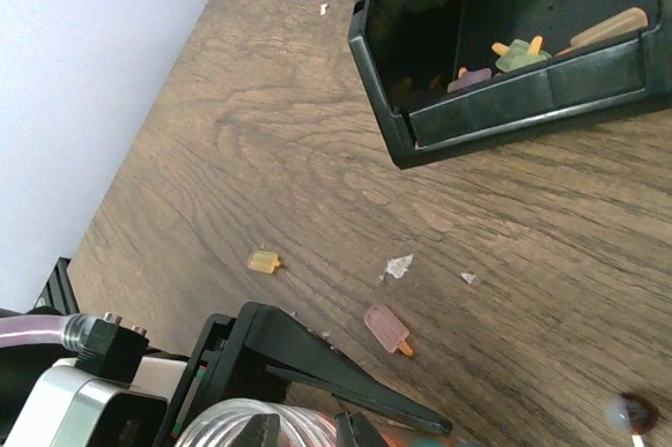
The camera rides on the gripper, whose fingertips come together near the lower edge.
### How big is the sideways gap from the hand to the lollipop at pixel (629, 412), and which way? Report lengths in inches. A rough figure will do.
right by 4

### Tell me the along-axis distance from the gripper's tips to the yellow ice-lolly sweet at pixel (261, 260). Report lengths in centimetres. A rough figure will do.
23

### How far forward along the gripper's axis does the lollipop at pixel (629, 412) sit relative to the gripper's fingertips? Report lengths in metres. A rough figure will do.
0.04

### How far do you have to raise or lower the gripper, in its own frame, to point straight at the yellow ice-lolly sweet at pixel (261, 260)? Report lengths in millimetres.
down by 55

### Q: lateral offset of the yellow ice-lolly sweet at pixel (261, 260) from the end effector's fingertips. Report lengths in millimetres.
left by 32

